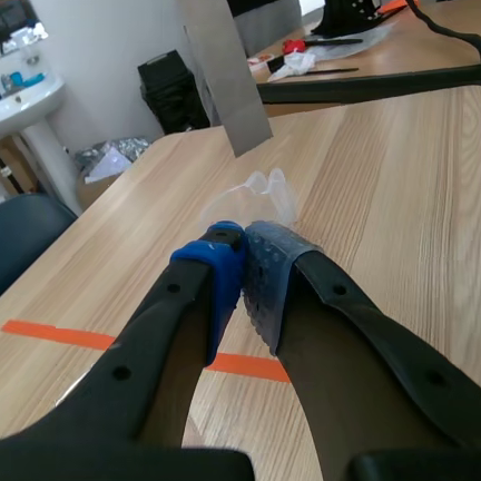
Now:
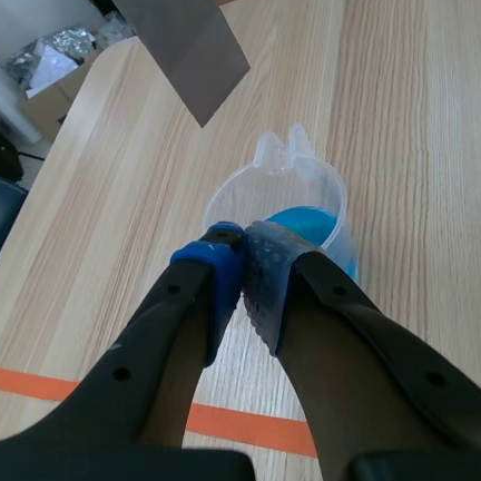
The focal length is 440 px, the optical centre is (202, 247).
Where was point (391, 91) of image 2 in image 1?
[355, 178]
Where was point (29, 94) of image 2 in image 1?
[87, 180]
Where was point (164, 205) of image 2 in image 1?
[180, 230]
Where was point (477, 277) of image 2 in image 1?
[382, 280]
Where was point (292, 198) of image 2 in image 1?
[268, 216]
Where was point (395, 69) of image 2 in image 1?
[362, 166]
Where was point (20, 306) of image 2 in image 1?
[51, 285]
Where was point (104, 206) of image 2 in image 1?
[135, 228]
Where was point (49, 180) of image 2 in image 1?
[97, 211]
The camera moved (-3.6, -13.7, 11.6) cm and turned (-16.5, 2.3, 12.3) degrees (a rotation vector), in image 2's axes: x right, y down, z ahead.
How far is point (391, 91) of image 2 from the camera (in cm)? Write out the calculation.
Same point in image 1: (355, 178)
Lens distortion: small
With the camera's turn undone = (355, 178) rotated by (16.5, -2.3, -12.3) degrees = (316, 7)
Disparity in y = 7 - 91 = -84 px
Pixels from centre = 7 - 247 = -240 px
Depth = (focal length * move down - pixels from centre * move ahead) / disparity = (440 * (-13.7) - (-240) * 11.6) / (-84) = (-6028 - (-2784)) / (-84) = -3244 / (-84) = 38.6 cm
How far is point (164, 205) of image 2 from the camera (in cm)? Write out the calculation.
Same point in image 1: (180, 230)
Lens distortion: small
With the camera's turn undone = (180, 230) rotated by (16.5, -2.3, -12.3) degrees = (143, 106)
Disparity in y = 106 - 205 = -99 px
Pixels from centre = 106 - 247 = -141 px
Depth = (focal length * move down - pixels from centre * move ahead) / disparity = (440 * (-13.7) - (-141) * 11.6) / (-99) = (-6028 - (-1635.6)) / (-99) = -4392.4 / (-99) = 44.4 cm
